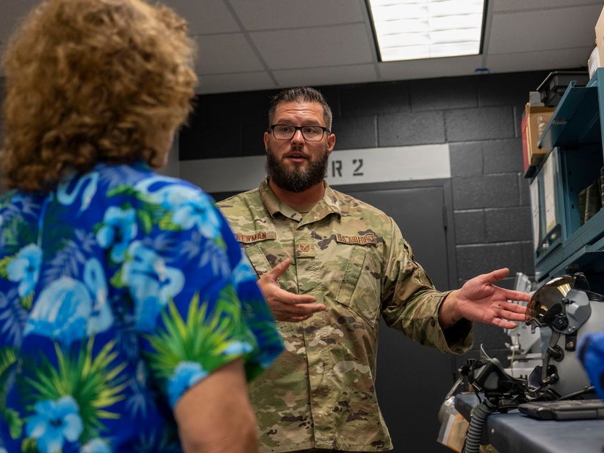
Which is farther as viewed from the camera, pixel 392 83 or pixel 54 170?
pixel 392 83

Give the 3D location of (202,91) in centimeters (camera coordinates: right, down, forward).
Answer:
(-65, -89, 480)

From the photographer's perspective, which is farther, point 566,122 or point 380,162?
point 380,162

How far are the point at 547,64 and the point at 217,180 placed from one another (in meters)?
2.22

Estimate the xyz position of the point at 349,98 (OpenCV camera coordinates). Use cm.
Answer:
(31, -83, 470)

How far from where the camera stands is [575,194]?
2.93 m

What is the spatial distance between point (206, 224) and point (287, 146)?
1.46 m

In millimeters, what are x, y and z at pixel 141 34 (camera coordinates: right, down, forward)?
(-184, -220, 840)

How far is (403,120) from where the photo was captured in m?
4.64

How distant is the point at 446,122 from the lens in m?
4.61

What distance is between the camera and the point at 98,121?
0.83 m

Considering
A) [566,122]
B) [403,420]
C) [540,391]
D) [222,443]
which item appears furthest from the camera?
[403,420]

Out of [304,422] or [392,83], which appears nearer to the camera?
[304,422]

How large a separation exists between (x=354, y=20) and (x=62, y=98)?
3.18 meters

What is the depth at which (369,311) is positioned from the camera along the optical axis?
2021 mm

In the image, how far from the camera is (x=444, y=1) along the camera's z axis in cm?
369

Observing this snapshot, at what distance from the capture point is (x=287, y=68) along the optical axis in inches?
175

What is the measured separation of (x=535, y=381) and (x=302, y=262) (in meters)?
0.71

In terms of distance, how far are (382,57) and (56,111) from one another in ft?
12.1

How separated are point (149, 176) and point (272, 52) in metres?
3.50

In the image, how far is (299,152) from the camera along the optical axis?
7.28 ft

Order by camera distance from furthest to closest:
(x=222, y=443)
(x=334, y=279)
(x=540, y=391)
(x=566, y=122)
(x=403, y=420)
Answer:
(x=403, y=420), (x=566, y=122), (x=334, y=279), (x=540, y=391), (x=222, y=443)

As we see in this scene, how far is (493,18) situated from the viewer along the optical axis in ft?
12.5
